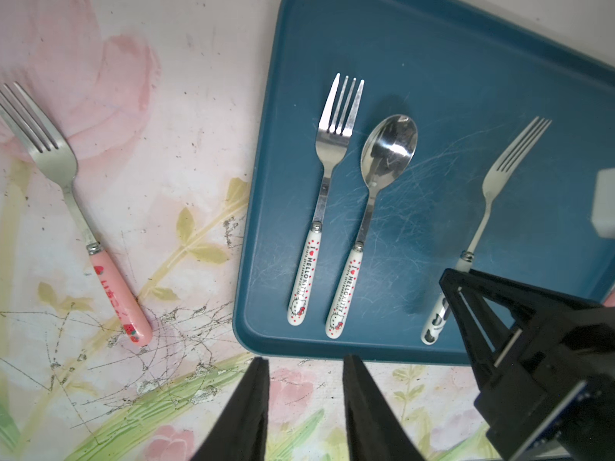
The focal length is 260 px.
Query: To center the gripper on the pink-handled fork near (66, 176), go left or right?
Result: left
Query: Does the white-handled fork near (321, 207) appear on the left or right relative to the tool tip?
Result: right
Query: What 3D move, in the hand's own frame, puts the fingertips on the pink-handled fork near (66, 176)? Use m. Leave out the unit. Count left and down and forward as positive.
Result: (0.156, -0.039, 0.101)
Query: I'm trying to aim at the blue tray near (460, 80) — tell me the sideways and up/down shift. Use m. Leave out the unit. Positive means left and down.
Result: (-0.108, -0.092)
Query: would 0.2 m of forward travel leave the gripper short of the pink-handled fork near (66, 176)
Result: no
